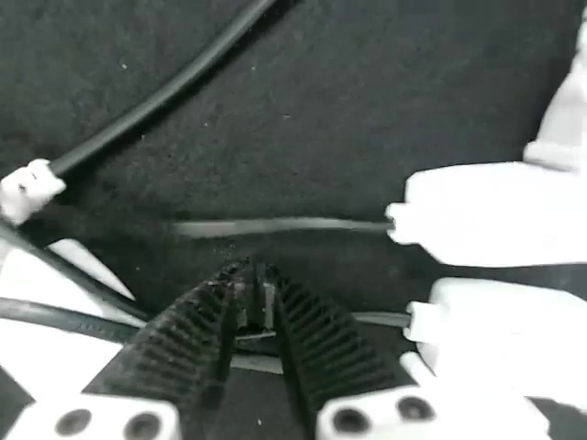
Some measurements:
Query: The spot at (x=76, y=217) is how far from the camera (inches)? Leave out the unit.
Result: 4.7
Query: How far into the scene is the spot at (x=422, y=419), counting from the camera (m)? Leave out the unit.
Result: 0.075
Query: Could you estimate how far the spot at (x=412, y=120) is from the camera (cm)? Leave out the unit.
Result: 11.9
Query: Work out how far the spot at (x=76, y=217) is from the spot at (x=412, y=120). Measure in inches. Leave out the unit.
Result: 3.9
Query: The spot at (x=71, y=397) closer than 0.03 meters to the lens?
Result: no
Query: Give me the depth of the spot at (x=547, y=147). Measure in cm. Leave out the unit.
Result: 12.1
